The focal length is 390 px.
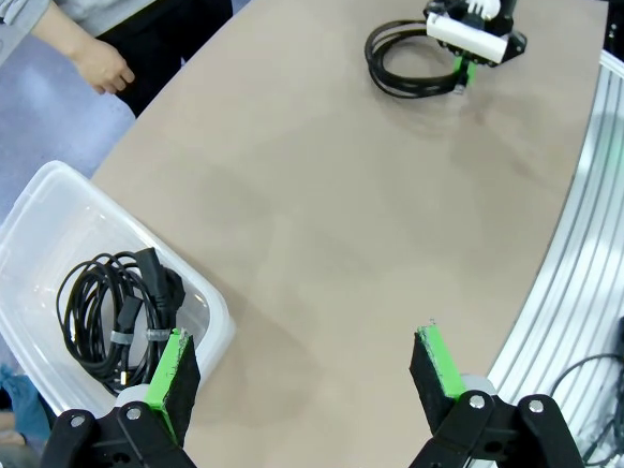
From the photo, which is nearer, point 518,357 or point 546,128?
point 546,128

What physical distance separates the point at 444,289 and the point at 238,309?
0.782 ft

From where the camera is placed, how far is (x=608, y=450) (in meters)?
0.415

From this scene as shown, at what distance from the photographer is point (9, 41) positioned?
2219 millimetres

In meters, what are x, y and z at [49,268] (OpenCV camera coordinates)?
(-0.385, 0.051, 0.480)

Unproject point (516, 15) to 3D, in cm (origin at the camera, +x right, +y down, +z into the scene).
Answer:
(36.1, -38.5, 54.4)

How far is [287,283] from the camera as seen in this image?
446mm

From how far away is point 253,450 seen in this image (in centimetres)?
38.9

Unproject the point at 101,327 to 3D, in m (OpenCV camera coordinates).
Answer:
(-0.260, 0.116, 0.422)

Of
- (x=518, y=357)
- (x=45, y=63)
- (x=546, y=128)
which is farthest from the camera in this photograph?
(x=45, y=63)

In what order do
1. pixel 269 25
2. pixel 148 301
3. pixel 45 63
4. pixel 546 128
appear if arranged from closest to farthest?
1. pixel 148 301
2. pixel 546 128
3. pixel 269 25
4. pixel 45 63

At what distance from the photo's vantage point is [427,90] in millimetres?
471

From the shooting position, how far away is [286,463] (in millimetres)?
380

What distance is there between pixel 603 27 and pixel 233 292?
81.7 cm

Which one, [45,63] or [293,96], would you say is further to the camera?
[45,63]

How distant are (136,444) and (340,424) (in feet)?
1.161

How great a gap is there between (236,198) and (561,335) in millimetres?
536

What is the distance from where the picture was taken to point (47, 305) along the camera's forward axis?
0.466 metres

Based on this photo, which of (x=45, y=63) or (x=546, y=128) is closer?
(x=546, y=128)

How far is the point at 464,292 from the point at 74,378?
48.0cm

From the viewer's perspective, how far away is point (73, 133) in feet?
5.634

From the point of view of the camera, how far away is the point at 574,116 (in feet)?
1.549

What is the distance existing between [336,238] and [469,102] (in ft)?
0.897
